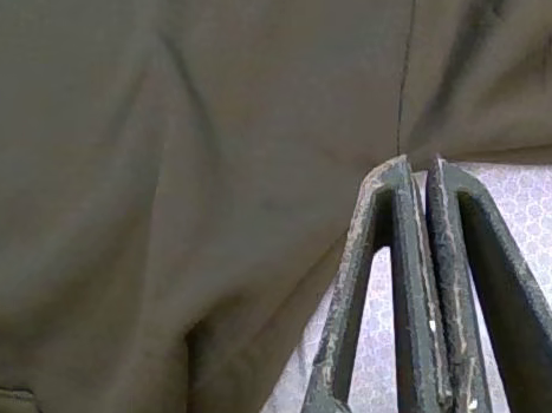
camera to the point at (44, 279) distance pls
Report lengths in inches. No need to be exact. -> 14 inches
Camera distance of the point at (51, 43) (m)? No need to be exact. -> 0.38 meters
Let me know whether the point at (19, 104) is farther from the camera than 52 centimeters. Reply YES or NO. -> NO
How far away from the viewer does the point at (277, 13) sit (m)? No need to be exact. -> 0.35 meters
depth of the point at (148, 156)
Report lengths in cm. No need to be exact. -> 35 centimeters
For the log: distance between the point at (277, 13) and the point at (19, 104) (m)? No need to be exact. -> 0.13 meters
